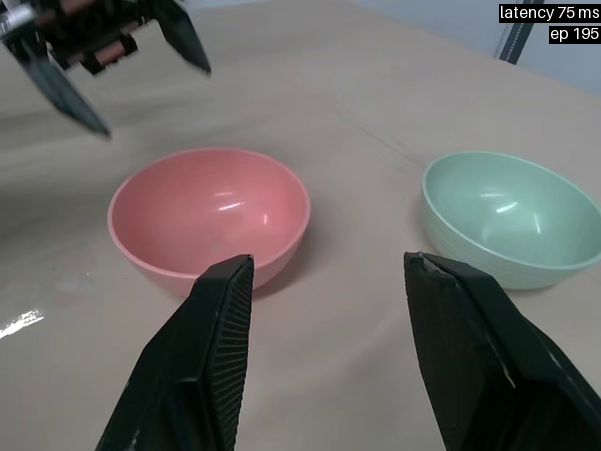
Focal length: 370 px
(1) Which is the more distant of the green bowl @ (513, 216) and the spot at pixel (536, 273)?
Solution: The green bowl @ (513, 216).
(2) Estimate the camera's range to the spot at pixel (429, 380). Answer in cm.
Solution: 8.1 cm.
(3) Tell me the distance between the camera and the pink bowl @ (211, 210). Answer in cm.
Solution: 30.3 cm.
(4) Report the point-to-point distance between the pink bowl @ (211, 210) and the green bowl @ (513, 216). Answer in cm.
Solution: 25.7 cm.
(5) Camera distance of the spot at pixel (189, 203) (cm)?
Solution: 29.6 cm.
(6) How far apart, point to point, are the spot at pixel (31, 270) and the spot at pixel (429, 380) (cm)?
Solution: 29.2 cm.
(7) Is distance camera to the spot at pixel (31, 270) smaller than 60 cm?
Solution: Yes.
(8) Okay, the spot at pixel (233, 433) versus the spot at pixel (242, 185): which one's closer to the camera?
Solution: The spot at pixel (233, 433).
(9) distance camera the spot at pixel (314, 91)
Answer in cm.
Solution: 49.1 cm.
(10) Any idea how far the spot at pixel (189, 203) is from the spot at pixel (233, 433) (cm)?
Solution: 24.2 cm.
